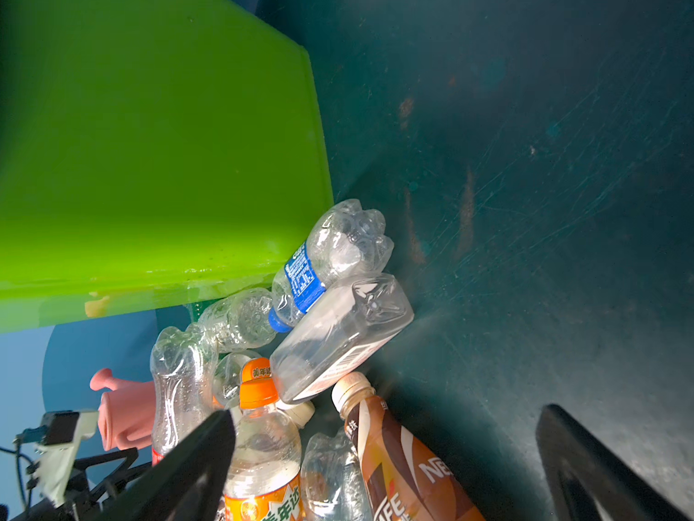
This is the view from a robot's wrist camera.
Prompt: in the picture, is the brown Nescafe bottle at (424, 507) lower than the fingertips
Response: yes

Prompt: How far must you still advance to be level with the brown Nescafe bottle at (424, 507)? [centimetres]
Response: approx. 3.2 centimetres

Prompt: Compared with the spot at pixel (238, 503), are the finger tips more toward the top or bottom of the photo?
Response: top

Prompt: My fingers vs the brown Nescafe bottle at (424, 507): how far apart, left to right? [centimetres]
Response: 2.9 centimetres right

